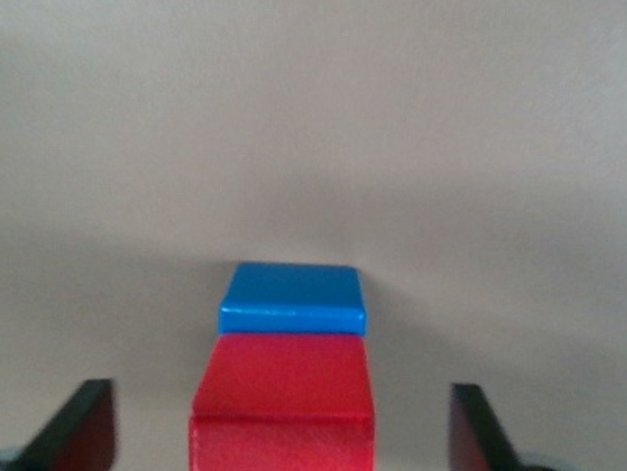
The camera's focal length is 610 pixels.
> With 9 cm more along my pointing direction, would I still be short of the blue block located at x=290, y=297?
No
> Calculate the gripper-frame translation, excluding approach, that aligns the gripper with the red block located at x=281, y=445.
0.1 cm to the left / 0.3 cm down
> From the camera, how far is the red block located at x=281, y=445?
About 14.8 cm
